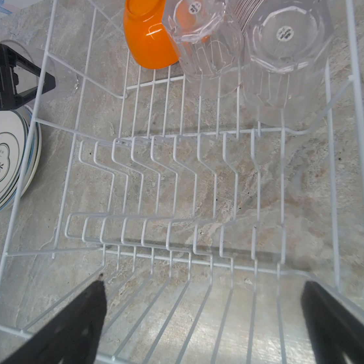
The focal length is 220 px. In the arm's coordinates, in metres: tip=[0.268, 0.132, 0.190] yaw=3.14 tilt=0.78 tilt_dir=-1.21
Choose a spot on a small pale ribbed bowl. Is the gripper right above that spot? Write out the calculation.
Small pale ribbed bowl: at (249, 3)
Going straight down, the gripper lands at: (251, 252)
Gap right in the picture ~ 0.023 m
Gap up in the picture ~ 0.251 m
Picture right, in the arm's axes = (cos(yaw), sin(yaw)) = (cos(3.14), sin(3.14)) = (-1.000, 0.002)
Picture up, in the arm's axes = (-sin(yaw), cos(yaw)) = (-0.002, -1.000)
Move = gap right * picture right + gap up * picture up = 0.023 * (-1.000, 0.002) + 0.251 * (-0.002, -1.000) = (-0.024, -0.251) m
Goal = tip + move = (0.268, 0.132) + (-0.024, -0.251) = (0.244, -0.119) m
Distance to move = sqrt((-0.024)**2 + (-0.251)**2) = 0.252 m
Lined up (within 0.02 m)? 0.252 >= 0.02, so no
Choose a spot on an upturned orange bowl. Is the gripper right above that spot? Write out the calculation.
Upturned orange bowl: at (148, 40)
Going straight down, the gripper lands at: (251, 252)
Gap right in the picture ~ -0.111 m
Gap up in the picture ~ 0.254 m
Picture right, in the arm's axes = (cos(yaw), sin(yaw)) = (cos(3.14), sin(3.14)) = (-1.000, 0.002)
Picture up, in the arm's axes = (-sin(yaw), cos(yaw)) = (-0.002, -1.000)
Move = gap right * picture right + gap up * picture up = -0.111 * (-1.000, 0.002) + 0.254 * (-0.002, -1.000) = (0.110, -0.254) m
Goal = tip + move = (0.268, 0.132) + (0.110, -0.254) = (0.378, -0.122) m
Distance to move = sqrt(0.110**2 + (-0.254)**2) = 0.277 m
Lined up (within 0.02 m)? 0.277 >= 0.02, so no
